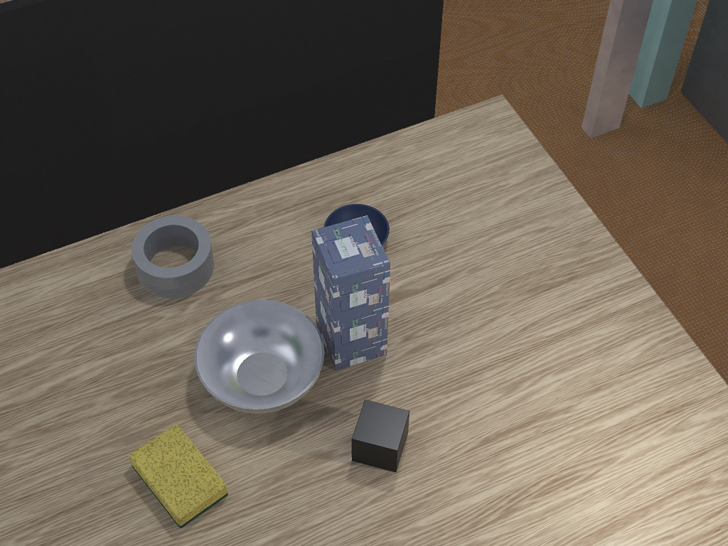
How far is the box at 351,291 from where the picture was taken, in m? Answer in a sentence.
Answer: The distance from the camera to the box at 351,291 is 1.38 meters.
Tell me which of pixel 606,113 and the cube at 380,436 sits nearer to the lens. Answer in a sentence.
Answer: For pixel 606,113 versus the cube at 380,436, closer to the camera is the cube at 380,436.
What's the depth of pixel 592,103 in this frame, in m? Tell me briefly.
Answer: Judging by eye, pixel 592,103 is 2.98 meters from the camera.
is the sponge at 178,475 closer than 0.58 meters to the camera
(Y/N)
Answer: N
